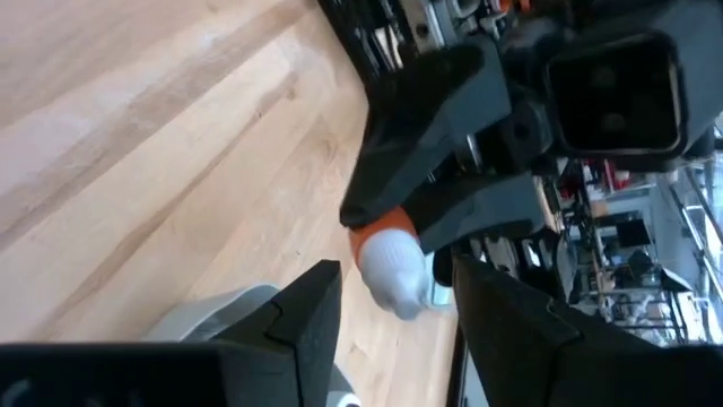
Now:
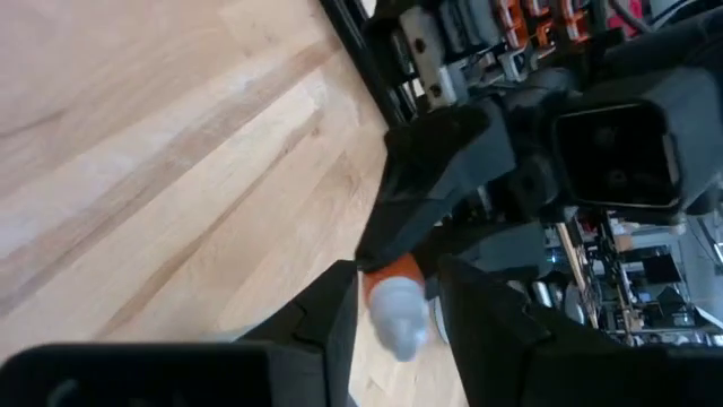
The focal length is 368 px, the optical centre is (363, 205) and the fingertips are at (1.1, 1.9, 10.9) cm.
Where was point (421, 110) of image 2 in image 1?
[407, 57]
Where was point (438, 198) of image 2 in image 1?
[429, 145]
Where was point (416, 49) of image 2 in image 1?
out of view
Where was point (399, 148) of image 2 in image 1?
[382, 101]
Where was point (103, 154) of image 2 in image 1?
[54, 114]
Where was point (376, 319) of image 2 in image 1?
[369, 277]
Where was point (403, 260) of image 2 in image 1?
[394, 213]
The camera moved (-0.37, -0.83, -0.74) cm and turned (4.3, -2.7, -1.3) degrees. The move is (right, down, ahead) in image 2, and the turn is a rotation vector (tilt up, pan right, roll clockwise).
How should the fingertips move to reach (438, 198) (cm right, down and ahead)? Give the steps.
Match in image 1: (429, 145)
Lens distortion: small
With the camera's turn undone = (429, 145) rotated by (-4.3, 2.7, 1.3) degrees = (447, 174)
Disparity in y = 174 − 198 = -24 px
Pixels from centre = 174 − 205 = -31 px
Depth = (focal length × move down − pixels from centre × move ahead) ÷ disparity = (368 × (-0.83) − (-31) × (-0.74)) ÷ (-24) = (-305.44 − 22.94) ÷ (-24) = -328.38 ÷ (-24) = 13.7 cm
Right of the camera = (x − centre x) × depth ÷ focal length = (438 − 363) × 13.7 ÷ 368 = 2.8 cm
Down from the camera = (y − centre y) × depth ÷ focal length = (198 − 205) × 13.7 ÷ 368 = -0.3 cm
From the fingertips = (right, down, depth) − fingertips = (2.8, -0.3, 13.7) − (1.1, 1.9, 10.9) = (1.7, -2.2, 2.8) cm
Between the fingers? no
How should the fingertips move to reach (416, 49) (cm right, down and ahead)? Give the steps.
Match in image 1: out of view, so can't triangulate
Depth ≈ 15.8 cm
Right of the camera = (x − centre x) × depth ÷ focal length = (416 − 363) × 15.8 ÷ 368 = 2.3 cm
Down from the camera = (y − centre y) × depth ÷ focal length = (49 − 205) × 15.8 ÷ 368 = -6.7 cm
From the fingertips = (right, down, depth) − fingertips = (2.3, -6.7, 15.8) − (1.1, 1.9, 10.9) = (1.2, -8.6, 4.9) cm
Between the fingers? no
